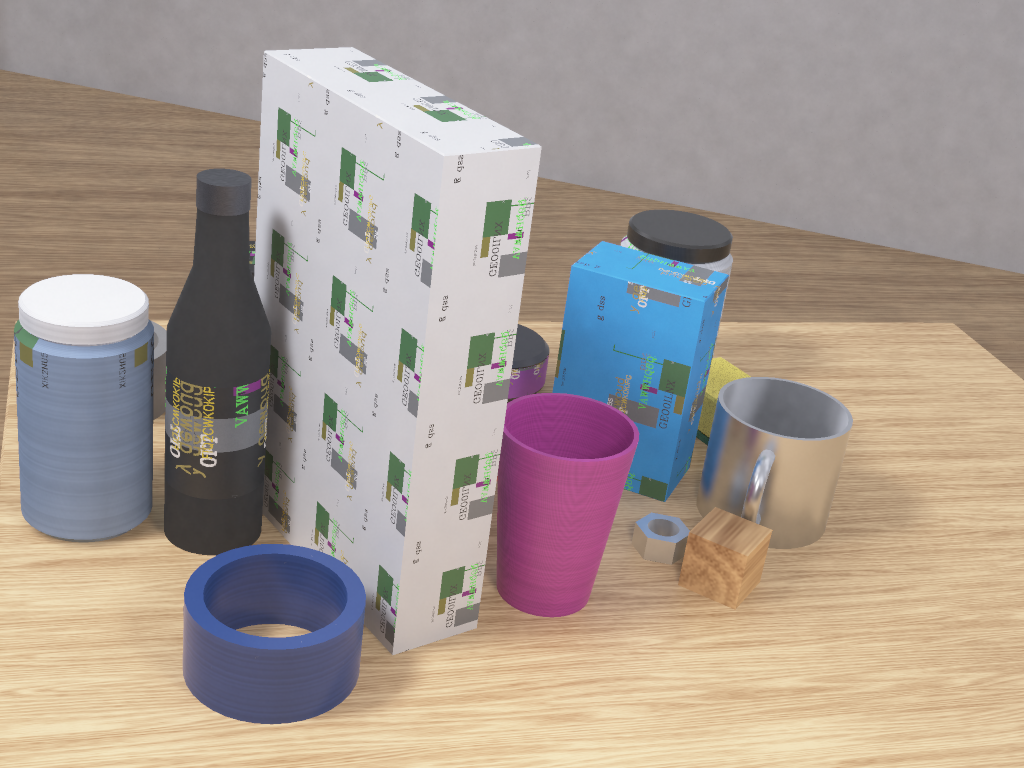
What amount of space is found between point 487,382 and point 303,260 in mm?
137

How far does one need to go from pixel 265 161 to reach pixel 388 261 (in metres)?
0.140

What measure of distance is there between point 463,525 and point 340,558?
0.293ft

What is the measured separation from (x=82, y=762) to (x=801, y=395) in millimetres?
537

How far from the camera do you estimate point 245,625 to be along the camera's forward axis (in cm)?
79.7

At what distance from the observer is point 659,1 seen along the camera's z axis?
11.217 feet

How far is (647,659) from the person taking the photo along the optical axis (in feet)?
2.678

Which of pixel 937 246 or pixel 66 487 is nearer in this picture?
pixel 66 487

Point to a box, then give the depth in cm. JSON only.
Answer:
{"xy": [643, 351], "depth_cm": 94.2}

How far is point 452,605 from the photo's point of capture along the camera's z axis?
0.801 metres

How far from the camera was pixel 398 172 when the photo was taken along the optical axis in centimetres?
69.6

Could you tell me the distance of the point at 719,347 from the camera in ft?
4.033

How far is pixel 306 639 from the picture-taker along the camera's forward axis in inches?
28.24

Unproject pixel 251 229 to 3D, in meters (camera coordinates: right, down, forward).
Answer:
(-0.574, -0.341, 3.102)

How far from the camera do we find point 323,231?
771 millimetres

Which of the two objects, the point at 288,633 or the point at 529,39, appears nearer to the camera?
the point at 288,633

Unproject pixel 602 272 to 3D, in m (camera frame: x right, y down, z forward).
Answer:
(0.060, -0.074, 0.934)

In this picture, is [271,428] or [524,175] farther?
[271,428]
